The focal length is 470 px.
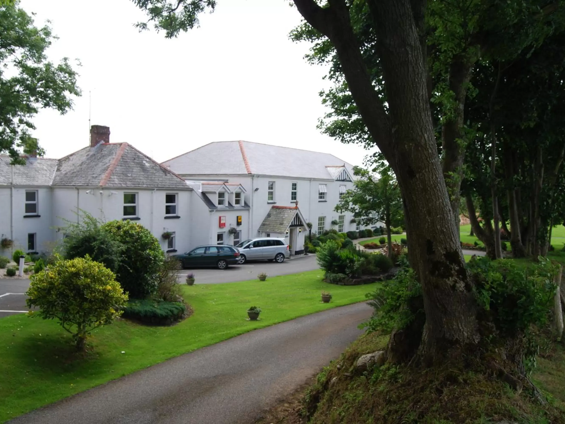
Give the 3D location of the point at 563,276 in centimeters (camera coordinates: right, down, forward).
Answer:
(992, 226, 1684)

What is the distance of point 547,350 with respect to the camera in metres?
9.55

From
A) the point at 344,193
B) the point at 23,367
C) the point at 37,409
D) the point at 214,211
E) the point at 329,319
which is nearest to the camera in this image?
the point at 37,409

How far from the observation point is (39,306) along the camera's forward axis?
11470 millimetres

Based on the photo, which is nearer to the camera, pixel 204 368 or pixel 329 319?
pixel 204 368

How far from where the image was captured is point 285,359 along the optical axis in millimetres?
11384

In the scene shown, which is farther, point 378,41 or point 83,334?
point 83,334

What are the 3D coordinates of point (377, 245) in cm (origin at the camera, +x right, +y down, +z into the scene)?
(918, 325, 4611)

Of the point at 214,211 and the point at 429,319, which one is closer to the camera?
the point at 429,319

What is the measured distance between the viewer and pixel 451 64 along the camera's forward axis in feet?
28.3

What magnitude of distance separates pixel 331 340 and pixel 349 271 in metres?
13.3

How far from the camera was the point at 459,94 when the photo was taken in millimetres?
8374

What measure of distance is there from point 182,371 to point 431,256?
7.14 m

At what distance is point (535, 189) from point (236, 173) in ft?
95.5

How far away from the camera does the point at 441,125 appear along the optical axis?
11013 mm

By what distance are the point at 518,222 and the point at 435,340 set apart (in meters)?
14.1

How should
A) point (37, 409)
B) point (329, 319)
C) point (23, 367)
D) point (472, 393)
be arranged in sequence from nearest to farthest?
point (472, 393)
point (37, 409)
point (23, 367)
point (329, 319)

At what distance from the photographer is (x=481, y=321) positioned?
237 inches

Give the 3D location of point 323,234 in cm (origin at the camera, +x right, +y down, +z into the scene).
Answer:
(429, 235, 4952)

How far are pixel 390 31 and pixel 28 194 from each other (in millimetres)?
33692

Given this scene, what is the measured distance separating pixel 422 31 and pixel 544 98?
835cm

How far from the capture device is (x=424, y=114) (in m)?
5.77

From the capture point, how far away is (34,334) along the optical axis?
11879mm
